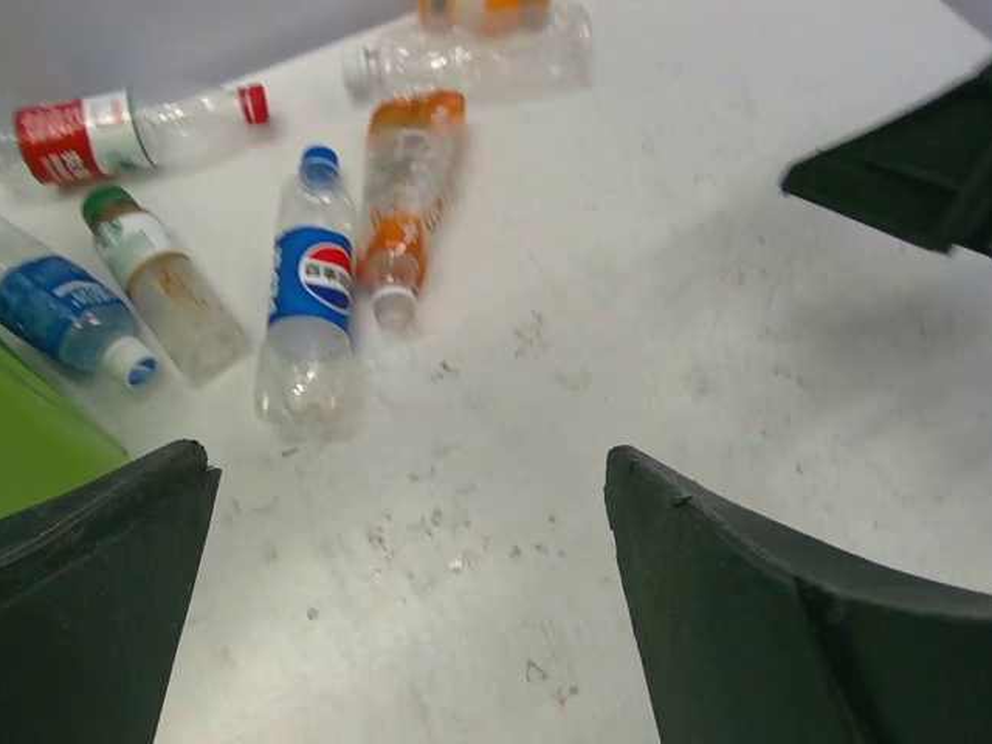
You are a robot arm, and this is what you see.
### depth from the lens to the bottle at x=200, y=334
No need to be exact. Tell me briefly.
Approximately 46cm.

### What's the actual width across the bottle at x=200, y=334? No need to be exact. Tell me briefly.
Approximately 5cm.

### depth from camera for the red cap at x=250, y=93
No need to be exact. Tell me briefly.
Around 54cm.

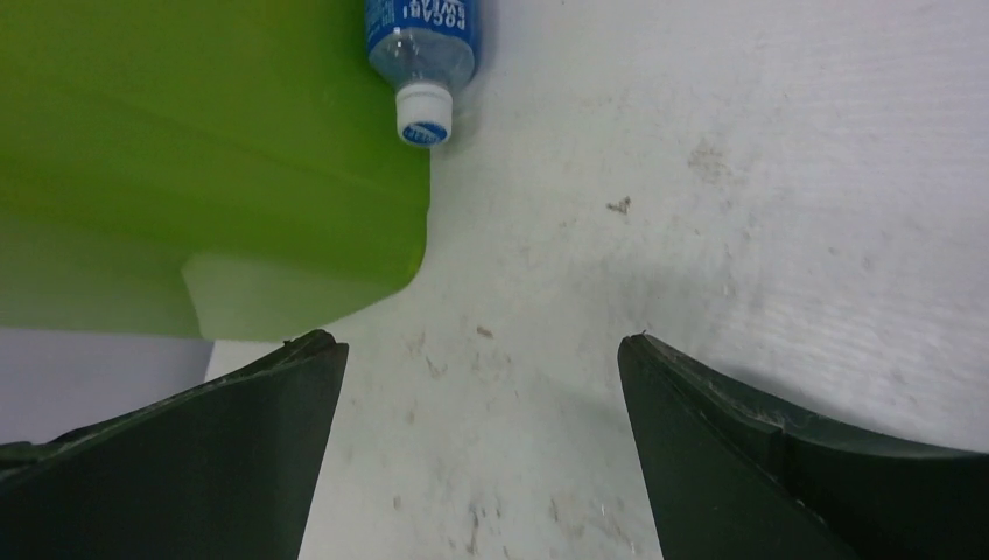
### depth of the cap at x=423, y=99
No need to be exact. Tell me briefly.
Approximately 28cm.

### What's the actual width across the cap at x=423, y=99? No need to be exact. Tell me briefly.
Approximately 3cm.

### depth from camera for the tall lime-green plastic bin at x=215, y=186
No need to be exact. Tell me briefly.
Around 22cm.

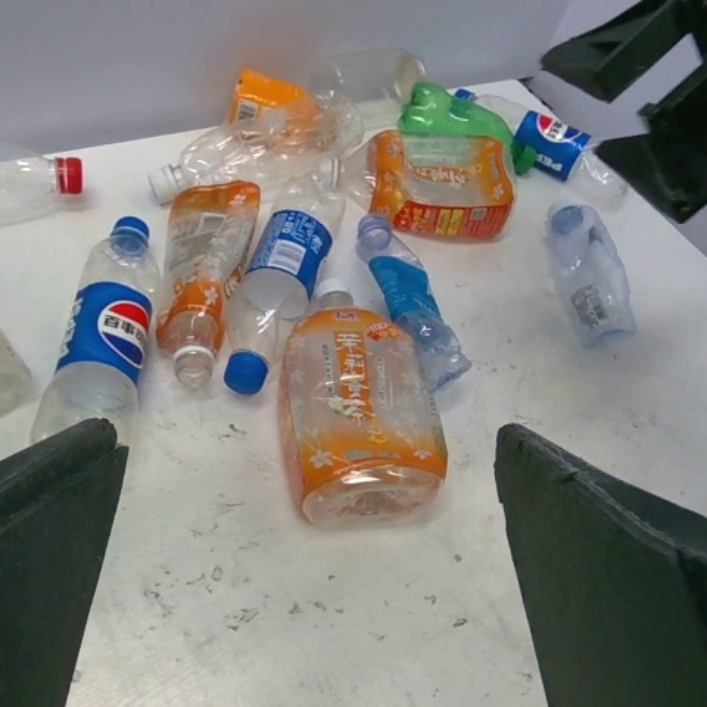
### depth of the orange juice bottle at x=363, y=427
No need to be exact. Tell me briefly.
Approximately 42cm.

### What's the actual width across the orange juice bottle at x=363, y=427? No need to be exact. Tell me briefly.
Approximately 11cm.

